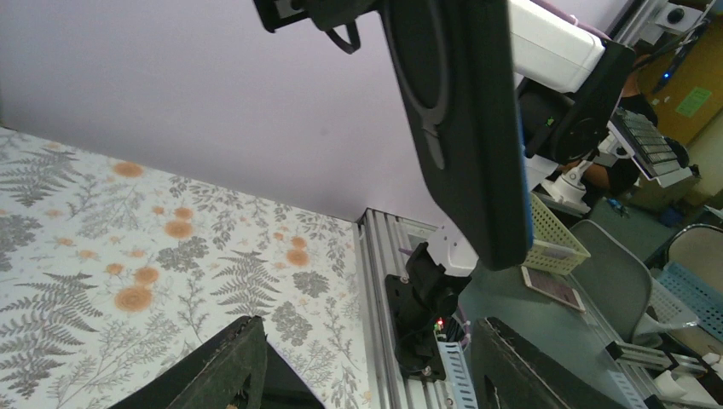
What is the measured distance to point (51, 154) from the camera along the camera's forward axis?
610 millimetres

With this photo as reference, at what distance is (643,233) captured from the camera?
374.0cm

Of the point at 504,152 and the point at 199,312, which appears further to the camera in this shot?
the point at 199,312

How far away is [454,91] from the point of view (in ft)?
0.323

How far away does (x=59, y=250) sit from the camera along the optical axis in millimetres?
477

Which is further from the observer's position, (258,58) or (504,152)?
(258,58)

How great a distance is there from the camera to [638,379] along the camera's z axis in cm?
72.4

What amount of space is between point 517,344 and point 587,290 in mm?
1075

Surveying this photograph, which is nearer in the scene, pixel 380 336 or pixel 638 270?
pixel 380 336

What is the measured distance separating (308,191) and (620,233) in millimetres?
3703

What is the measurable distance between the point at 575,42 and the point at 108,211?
2.124ft

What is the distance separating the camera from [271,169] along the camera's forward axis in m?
0.775

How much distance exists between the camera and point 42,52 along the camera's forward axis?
615 mm

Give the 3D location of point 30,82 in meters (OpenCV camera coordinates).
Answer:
(-0.580, -0.211, 0.637)

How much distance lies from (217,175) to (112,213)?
23.6 cm

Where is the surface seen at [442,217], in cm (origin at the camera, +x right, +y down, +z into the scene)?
(19.2, 3.5, 90.0)

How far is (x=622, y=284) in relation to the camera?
3.080 feet
